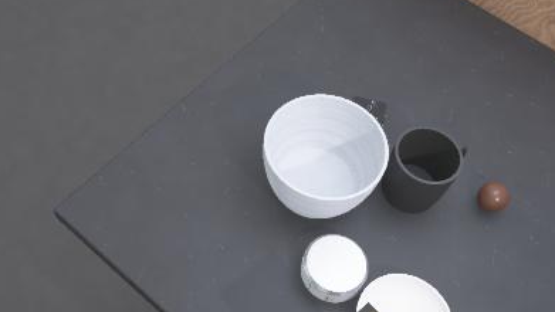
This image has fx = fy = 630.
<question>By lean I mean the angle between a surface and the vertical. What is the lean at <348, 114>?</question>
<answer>5 degrees</answer>
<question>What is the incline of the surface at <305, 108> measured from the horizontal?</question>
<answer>85 degrees</answer>
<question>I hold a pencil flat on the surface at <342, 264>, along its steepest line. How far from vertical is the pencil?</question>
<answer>90 degrees</answer>
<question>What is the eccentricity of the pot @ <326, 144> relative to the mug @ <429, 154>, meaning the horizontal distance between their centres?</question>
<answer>0.14 metres</answer>
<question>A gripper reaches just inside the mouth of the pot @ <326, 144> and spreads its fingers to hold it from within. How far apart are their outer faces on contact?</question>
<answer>0.16 metres</answer>
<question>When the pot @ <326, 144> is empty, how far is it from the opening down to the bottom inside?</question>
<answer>0.10 metres</answer>
